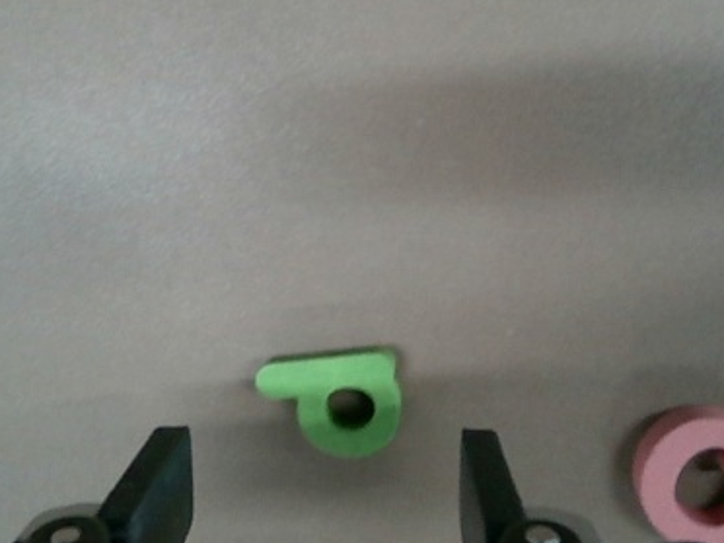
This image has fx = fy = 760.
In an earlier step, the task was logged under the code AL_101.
what depth is the small green letter at (341,403) at
A rough figure will do.
Answer:
19 centimeters.
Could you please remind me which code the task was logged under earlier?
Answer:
The task was logged under the code AL_101.
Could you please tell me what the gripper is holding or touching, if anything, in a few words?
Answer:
Nothing at all.
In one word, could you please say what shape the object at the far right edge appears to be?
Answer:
Ring.
What's the distance from my viewpoint to the pink letter at (713,471)? A rough figure will do.
Answer:
I'd say 18 centimeters.
Camera-to-pixel (113,92) range? A rough figure will do.
Answer:
Its depth is about 18 centimeters.
What's the depth to pixel (651,82)? A rough figure will do.
Answer:
About 17 centimeters from the camera.
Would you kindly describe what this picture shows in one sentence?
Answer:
A green letter-like piece with a round hole lies on a plain grey surface near two dark gripper fingers, with a pink ring-shaped piece partly in view.
